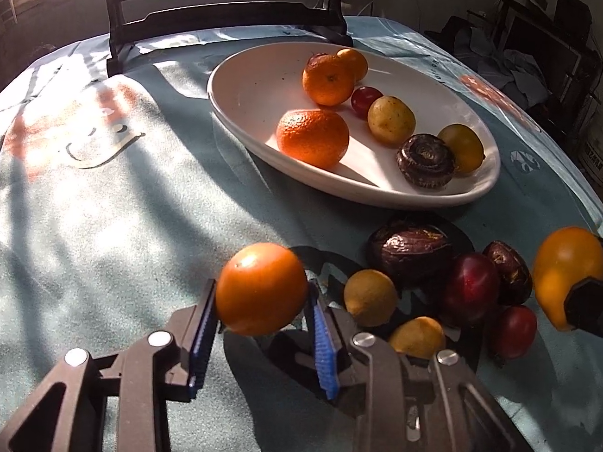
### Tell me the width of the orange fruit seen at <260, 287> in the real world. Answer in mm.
Probably around 36 millimetres.

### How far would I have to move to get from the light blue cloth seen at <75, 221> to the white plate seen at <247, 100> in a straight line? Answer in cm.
Just about 16.7 centimetres.

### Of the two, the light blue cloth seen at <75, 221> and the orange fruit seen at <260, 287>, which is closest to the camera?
the orange fruit

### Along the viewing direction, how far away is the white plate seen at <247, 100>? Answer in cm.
23.2 centimetres from the camera.

